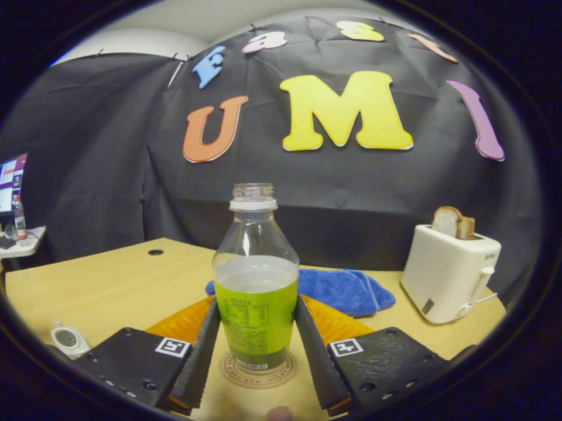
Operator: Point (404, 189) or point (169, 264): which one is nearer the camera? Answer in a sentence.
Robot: In this photo, of point (404, 189) and point (169, 264), the one closer to the camera is point (404, 189).
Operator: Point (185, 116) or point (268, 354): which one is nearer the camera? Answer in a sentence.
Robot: In this photo, of point (185, 116) and point (268, 354), the one closer to the camera is point (268, 354).
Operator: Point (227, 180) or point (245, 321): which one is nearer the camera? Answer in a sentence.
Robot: In this photo, of point (227, 180) and point (245, 321), the one closer to the camera is point (245, 321).
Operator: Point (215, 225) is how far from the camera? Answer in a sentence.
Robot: The distance between the lens and point (215, 225) is 24.1 inches.
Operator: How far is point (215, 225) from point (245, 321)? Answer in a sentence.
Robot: The estimated distance from point (245, 321) to point (215, 225) is 21.7 inches.
